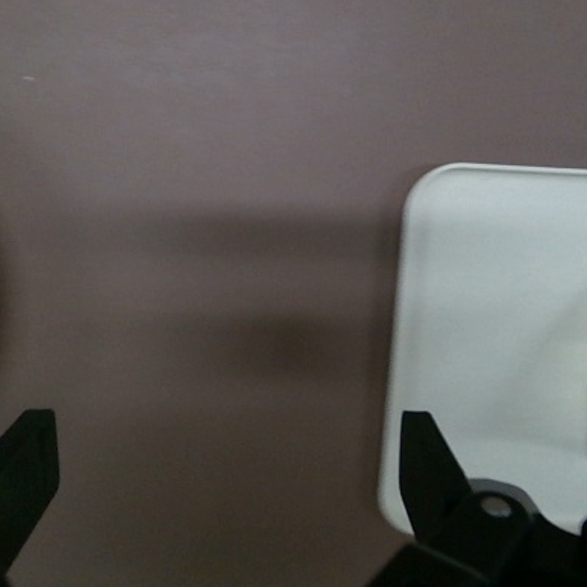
Input: What's the along-axis gap between the gripper tips and the tray at pixel (484,316)? Say it as you would aloud.
Output: two hundred twenty-eight millimetres
Input: Sideways move to line up with the tray at pixel (484,316), please. Say it as you would aloud.
Output: one hundred fifty-three millimetres right
